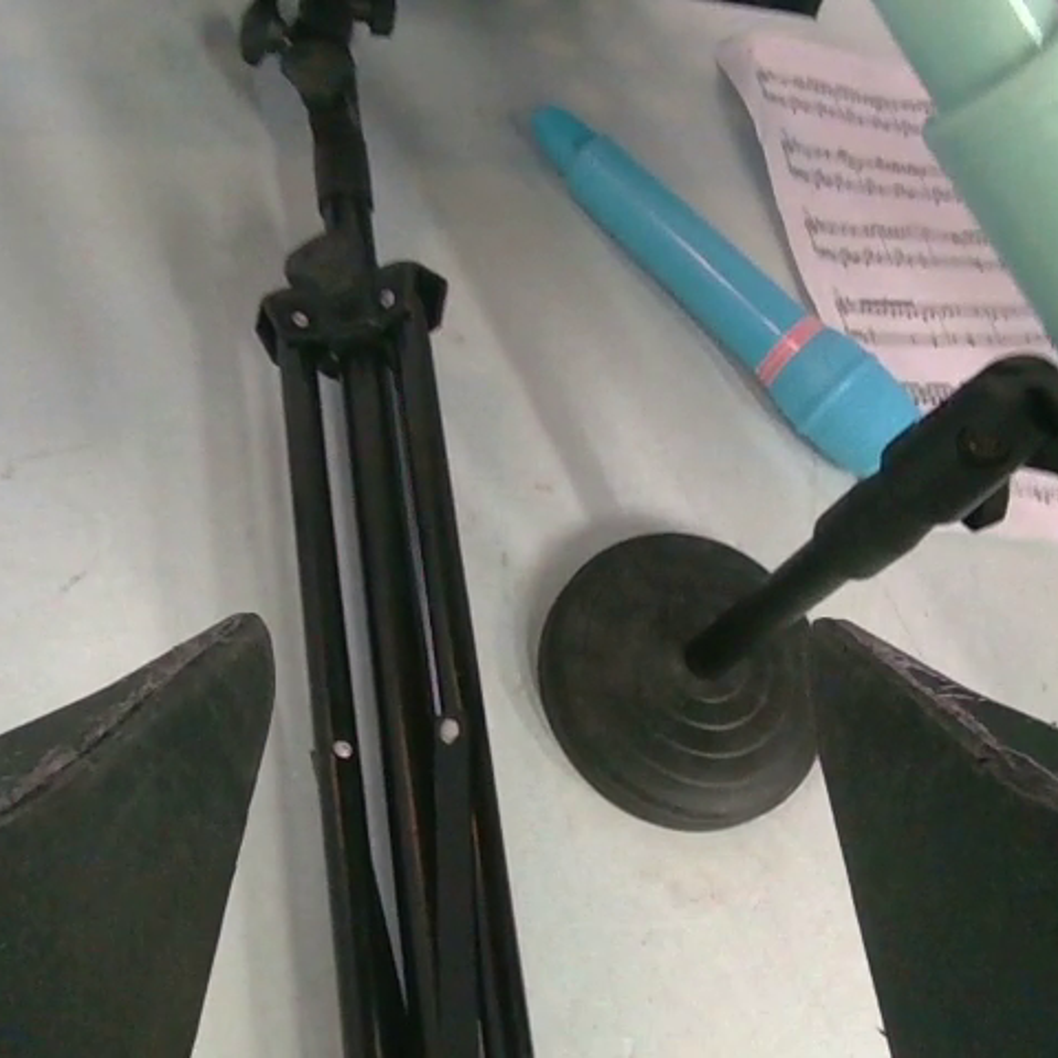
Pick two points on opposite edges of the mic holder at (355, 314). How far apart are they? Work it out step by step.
Real size ≈ 5.1 cm
Edges: (295, 540), (455, 521)
Apparent size = sqrt((455 - 295)^2 + (540 - 521)^2) = 161 px
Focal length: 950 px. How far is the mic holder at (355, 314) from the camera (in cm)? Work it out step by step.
Depth = focal length * real size / apparent size = 950 * 5.1 / 161 = 30.1 cm
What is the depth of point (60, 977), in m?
0.09
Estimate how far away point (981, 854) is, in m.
0.09
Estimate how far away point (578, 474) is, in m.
0.39
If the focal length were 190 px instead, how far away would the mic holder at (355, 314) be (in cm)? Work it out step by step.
Depth = focal length * real size / apparent size = 190 * 5.1 / 161 = 6.0 cm
